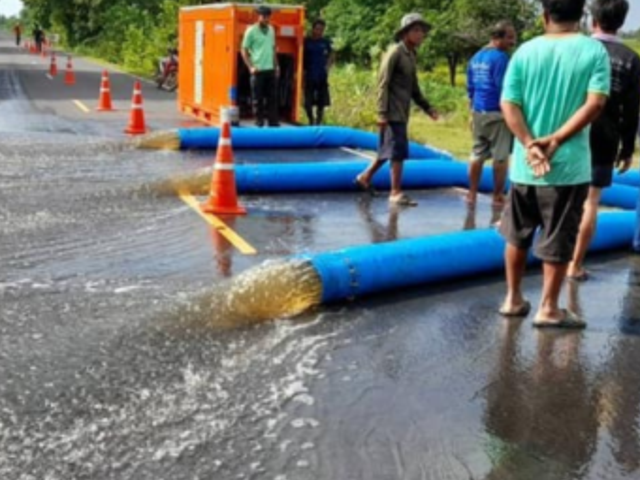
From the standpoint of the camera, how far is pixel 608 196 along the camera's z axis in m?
8.70

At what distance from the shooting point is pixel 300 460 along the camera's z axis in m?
3.44

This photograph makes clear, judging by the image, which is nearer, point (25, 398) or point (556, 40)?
point (25, 398)

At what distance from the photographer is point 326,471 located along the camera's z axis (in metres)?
3.36

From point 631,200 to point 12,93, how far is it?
18.3 m

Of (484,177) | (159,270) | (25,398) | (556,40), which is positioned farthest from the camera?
(484,177)

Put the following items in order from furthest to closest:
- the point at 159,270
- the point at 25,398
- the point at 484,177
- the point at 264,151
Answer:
the point at 264,151 → the point at 484,177 → the point at 159,270 → the point at 25,398

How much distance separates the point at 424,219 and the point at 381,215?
40 centimetres

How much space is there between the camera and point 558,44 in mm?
4782

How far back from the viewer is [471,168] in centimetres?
862

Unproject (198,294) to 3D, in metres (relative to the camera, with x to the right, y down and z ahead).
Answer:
(-0.76, 0.34, 5.52)

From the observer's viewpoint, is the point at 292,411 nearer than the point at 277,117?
Yes

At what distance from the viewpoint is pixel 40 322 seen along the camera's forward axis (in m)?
4.87

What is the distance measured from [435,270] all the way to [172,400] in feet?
8.24

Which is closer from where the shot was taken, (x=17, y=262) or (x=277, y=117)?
(x=17, y=262)

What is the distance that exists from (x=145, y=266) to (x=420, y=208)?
3.51 m

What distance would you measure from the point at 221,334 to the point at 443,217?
404cm

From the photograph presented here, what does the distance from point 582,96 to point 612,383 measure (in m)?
1.46

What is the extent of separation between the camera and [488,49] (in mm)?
8051

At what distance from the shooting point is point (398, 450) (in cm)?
359

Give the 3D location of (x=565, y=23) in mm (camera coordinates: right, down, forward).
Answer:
(1282, -1140, 4786)

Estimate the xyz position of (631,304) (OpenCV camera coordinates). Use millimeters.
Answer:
(1964, 402, 5887)

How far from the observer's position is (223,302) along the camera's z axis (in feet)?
17.4
